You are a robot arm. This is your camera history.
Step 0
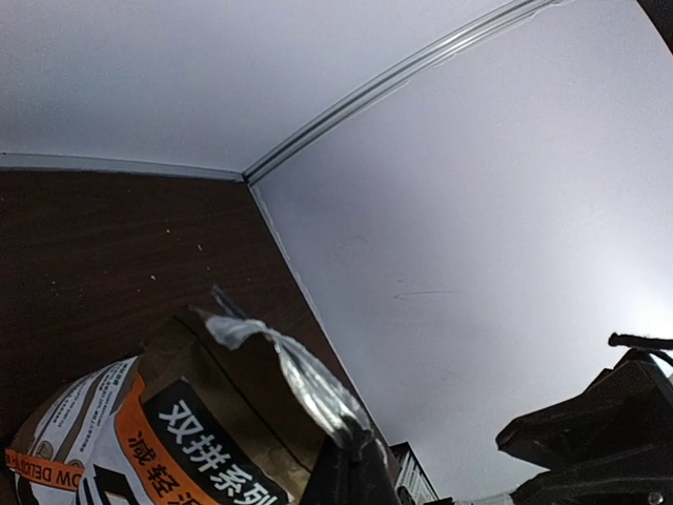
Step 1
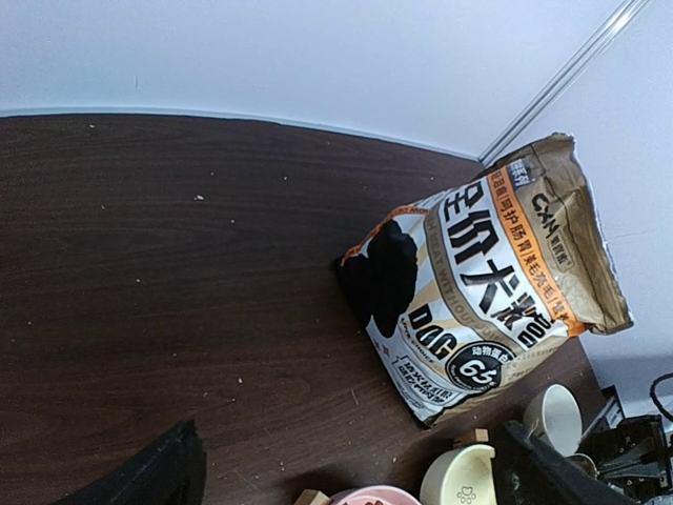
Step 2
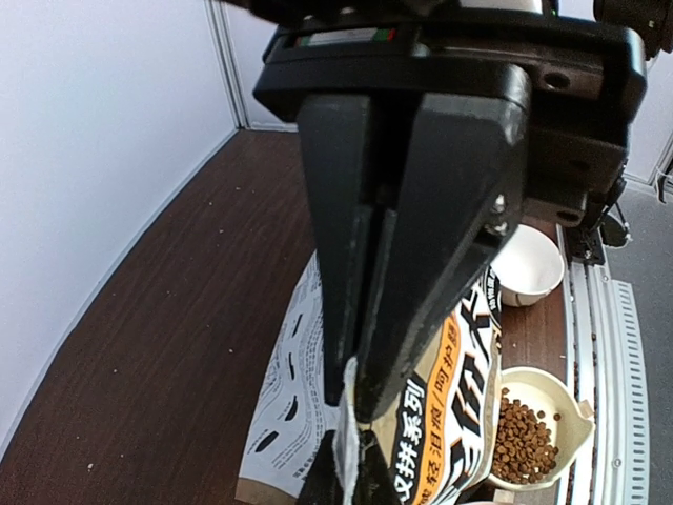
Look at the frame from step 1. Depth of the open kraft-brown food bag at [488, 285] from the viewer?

About 0.264 m

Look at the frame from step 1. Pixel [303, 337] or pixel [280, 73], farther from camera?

Pixel [280, 73]

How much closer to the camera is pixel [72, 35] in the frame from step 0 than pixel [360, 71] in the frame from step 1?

0.351 m

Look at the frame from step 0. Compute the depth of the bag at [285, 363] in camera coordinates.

About 0.085 m

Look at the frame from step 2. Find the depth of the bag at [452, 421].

About 0.148 m

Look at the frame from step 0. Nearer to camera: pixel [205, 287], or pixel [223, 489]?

Pixel [223, 489]

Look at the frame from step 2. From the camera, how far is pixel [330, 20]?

About 0.081 m

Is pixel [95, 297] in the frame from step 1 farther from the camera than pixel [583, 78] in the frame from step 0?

No

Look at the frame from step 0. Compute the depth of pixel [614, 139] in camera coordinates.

About 0.530 m

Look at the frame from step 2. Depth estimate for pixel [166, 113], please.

About 0.601 m

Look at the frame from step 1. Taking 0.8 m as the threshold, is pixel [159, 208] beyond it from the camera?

No

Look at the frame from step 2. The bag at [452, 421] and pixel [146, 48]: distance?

About 0.721 m

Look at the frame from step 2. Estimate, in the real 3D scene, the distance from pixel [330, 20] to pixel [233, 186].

About 0.605 m

